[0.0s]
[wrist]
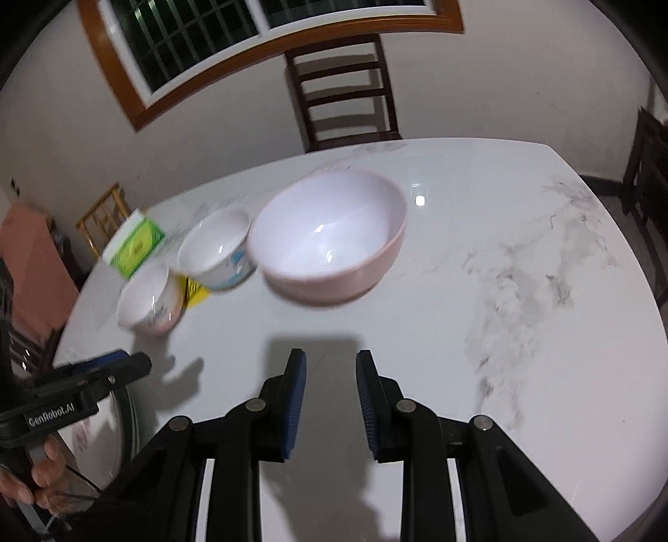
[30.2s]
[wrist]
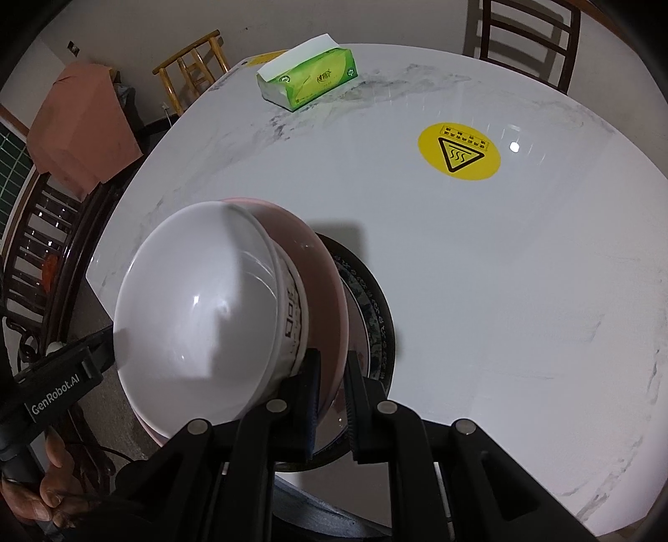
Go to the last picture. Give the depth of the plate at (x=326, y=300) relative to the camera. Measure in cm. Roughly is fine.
12 centimeters.
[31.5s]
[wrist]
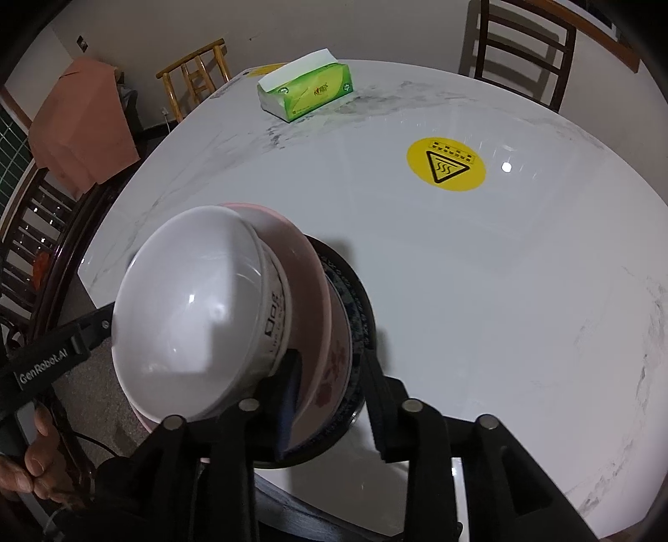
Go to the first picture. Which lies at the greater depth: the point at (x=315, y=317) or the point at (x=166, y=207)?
The point at (x=166, y=207) is deeper.
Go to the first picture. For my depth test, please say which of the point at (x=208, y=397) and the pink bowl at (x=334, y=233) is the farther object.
The pink bowl at (x=334, y=233) sits farther back.
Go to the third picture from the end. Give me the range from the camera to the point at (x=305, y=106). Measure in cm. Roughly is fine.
About 76 centimeters from the camera.
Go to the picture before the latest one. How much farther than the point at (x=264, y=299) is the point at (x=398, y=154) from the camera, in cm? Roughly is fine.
The gap is 10 centimeters.
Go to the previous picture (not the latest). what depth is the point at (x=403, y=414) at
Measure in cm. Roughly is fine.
The camera is 7 centimeters from the point at (x=403, y=414).
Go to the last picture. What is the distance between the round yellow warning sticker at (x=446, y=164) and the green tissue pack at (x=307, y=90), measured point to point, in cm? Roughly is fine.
Close to 23 centimeters.
